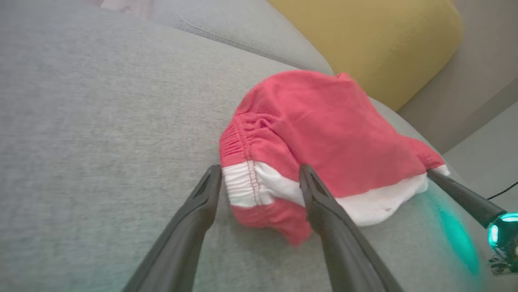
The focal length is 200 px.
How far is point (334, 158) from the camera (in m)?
0.13
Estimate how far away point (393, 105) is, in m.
0.76
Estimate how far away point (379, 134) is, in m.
0.15
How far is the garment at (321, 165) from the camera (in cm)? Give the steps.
True size ≈ 11.9 cm
Opposite edges: (262, 82), (365, 225)
Size in pixels = sqrt((365 - 262)^2 + (225 - 82)^2) = 176 px
Depth = focal length * true size / size in pixels = 200 * 11.9 / 176 = 13.5 cm
